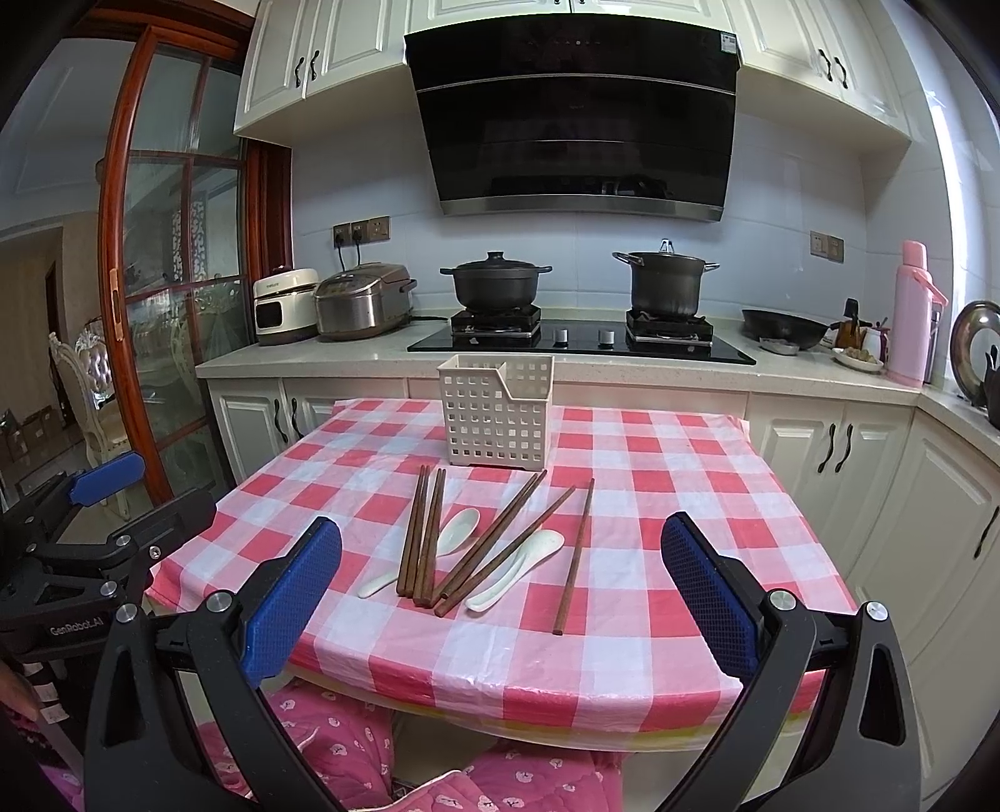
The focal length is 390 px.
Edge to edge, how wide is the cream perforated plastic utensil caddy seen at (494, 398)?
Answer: 14.4 centimeters
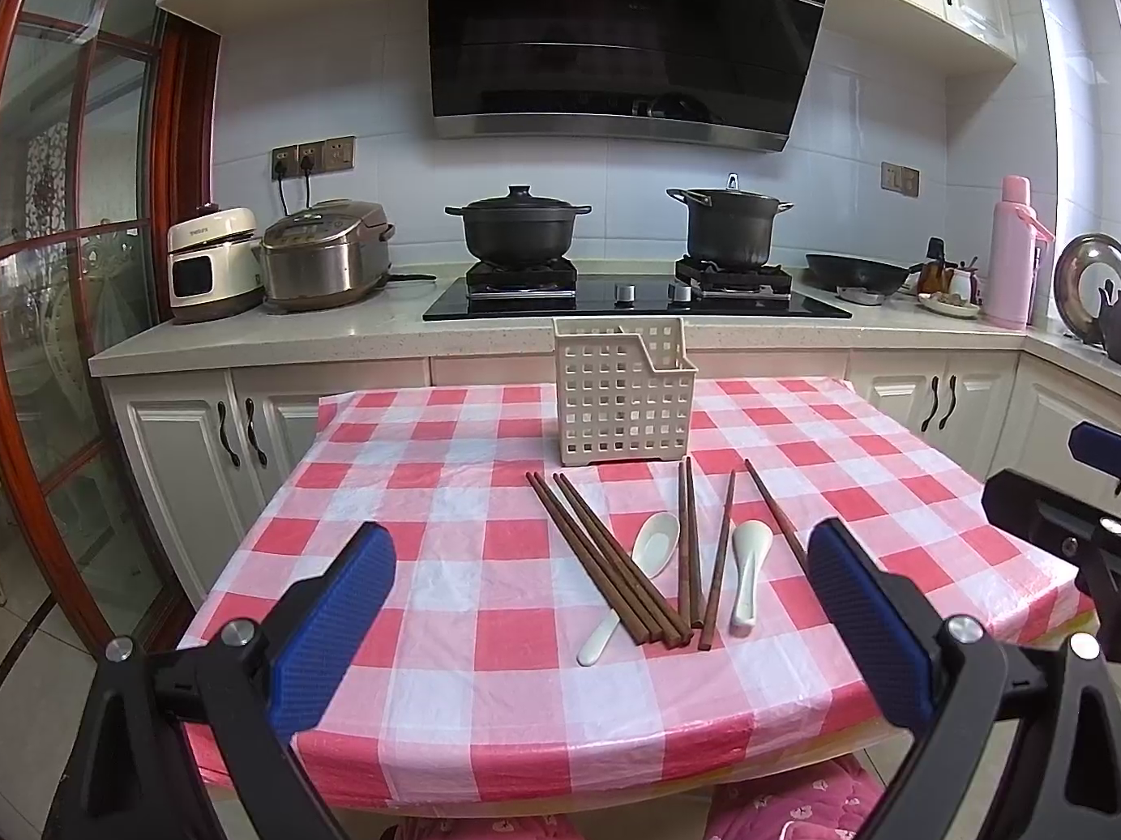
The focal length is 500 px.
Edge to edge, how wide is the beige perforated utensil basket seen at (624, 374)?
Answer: 14.4 centimeters
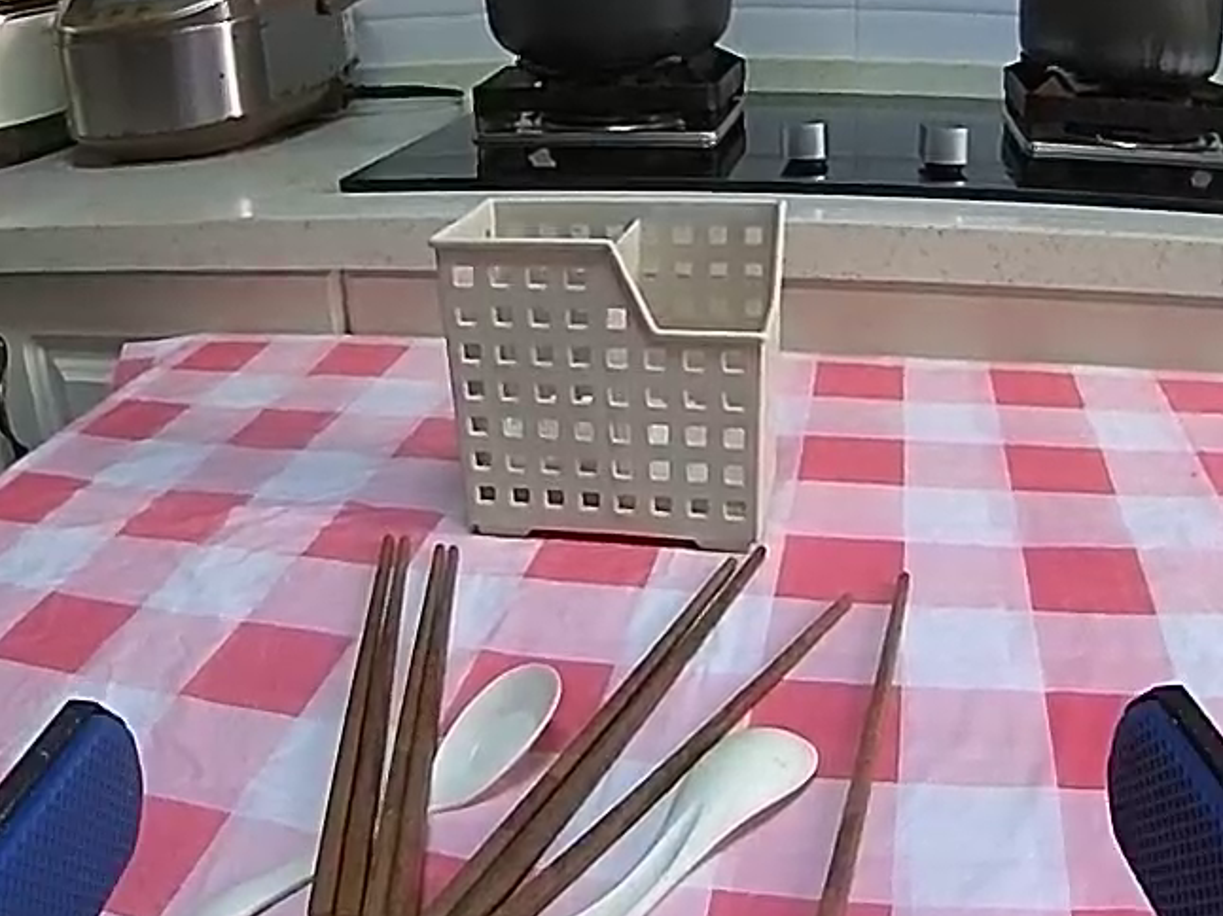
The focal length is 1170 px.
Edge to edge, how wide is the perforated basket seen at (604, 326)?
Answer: 14.3 centimeters
